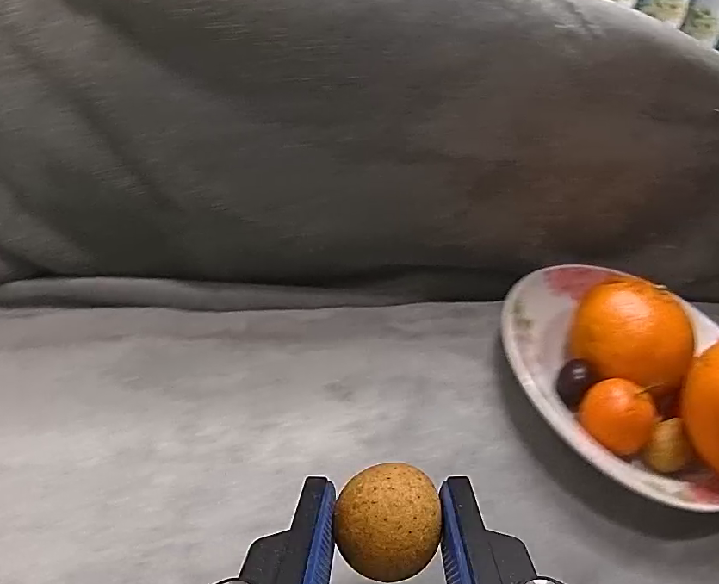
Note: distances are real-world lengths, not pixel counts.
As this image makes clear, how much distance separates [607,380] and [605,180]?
122 millimetres

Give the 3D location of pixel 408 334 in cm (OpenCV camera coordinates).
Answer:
(2.6, 2.3, 28.2)

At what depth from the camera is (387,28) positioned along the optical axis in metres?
0.209

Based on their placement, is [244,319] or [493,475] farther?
[244,319]

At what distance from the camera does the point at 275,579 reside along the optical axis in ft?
0.263

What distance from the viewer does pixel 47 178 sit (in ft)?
0.719

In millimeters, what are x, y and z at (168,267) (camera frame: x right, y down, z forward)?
(-102, -15, 272)

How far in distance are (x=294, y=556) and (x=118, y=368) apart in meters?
0.178

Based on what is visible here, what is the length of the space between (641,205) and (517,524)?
0.716ft

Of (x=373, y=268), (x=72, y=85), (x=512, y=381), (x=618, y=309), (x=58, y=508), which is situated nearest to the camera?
(x=58, y=508)

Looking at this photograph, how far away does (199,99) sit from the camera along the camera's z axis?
21.3cm

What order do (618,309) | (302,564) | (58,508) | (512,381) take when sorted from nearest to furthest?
1. (302,564)
2. (58,508)
3. (618,309)
4. (512,381)

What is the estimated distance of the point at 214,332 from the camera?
26.2cm

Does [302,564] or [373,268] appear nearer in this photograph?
[302,564]

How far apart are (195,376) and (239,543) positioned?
8.6 cm

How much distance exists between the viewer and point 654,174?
288 millimetres

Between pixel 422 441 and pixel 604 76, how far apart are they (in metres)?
0.208

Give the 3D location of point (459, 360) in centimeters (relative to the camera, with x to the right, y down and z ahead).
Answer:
(5.2, 3.5, 27.1)

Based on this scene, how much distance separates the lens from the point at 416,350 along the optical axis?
273mm

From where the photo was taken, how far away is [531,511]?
0.661ft

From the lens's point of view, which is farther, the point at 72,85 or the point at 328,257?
the point at 328,257

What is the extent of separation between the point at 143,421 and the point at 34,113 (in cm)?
14.8

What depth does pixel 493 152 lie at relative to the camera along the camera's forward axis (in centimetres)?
25.3
